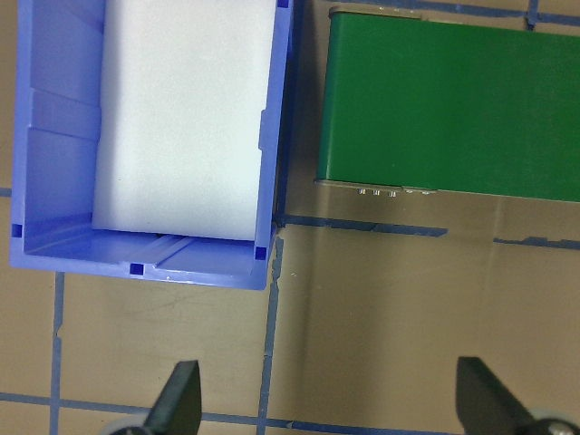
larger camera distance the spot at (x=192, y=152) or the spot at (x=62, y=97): the spot at (x=192, y=152)
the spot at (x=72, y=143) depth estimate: 37.7 centimeters
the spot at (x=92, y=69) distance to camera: 39.9 centimeters
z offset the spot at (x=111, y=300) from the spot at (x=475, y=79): 9.9 centimeters
